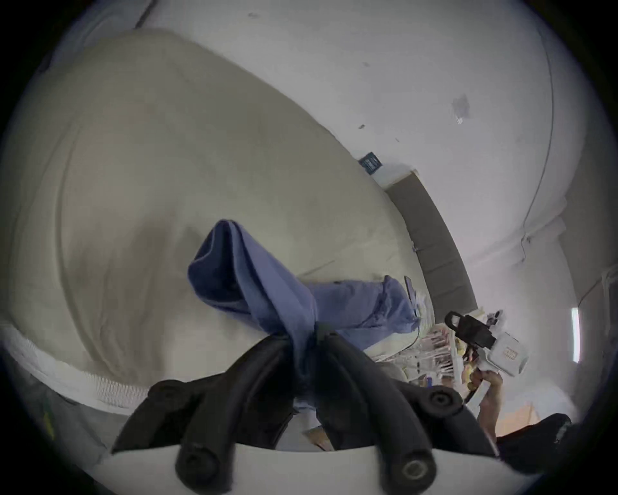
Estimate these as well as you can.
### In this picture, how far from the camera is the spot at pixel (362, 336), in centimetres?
Around 32.7 cm

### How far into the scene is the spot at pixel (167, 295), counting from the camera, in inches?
Around 5.8 in

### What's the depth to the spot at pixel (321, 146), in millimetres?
Around 690 mm

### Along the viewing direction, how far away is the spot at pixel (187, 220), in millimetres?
Around 193 mm

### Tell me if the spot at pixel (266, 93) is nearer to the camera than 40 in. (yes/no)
Yes

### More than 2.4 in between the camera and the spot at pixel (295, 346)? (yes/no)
Yes

